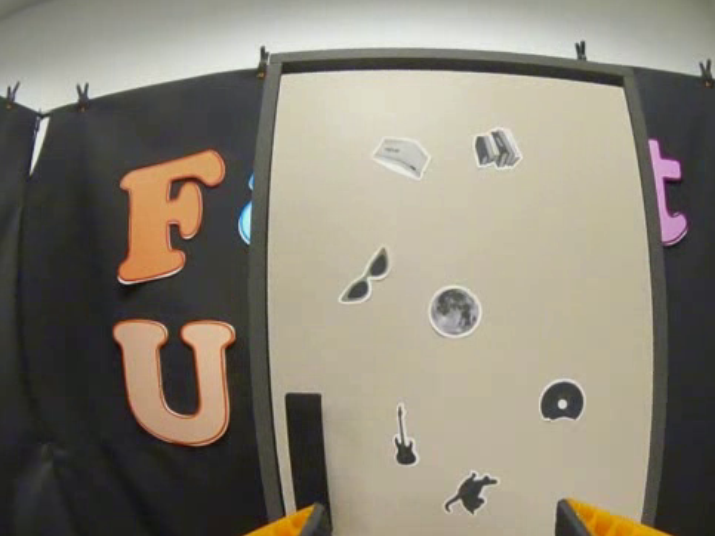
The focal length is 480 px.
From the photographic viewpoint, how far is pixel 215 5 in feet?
4.171

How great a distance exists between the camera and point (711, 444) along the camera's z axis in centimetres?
83.8

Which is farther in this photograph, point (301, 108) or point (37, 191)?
point (37, 191)

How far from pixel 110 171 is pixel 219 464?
2.774 feet

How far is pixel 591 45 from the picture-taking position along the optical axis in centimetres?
111.6

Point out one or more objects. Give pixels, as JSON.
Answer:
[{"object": "dark vertical handle", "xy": [307, 450]}, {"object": "shoe cabinet", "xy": [462, 379]}]

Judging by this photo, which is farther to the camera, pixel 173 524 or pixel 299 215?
pixel 173 524

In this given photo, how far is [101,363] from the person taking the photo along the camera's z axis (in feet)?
3.347

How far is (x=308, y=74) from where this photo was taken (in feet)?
1.297

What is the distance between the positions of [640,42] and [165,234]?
1.418 m

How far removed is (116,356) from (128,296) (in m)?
0.159

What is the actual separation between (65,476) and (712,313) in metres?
1.634

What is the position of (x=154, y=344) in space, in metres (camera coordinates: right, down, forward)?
(-0.459, 0.182, 1.008)

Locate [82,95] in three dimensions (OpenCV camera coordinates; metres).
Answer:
(-0.827, -0.589, 1.172)

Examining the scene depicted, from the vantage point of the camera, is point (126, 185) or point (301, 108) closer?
point (301, 108)

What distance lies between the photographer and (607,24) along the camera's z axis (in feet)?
3.714

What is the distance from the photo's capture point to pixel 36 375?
38.99 inches

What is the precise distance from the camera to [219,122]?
3.563 feet
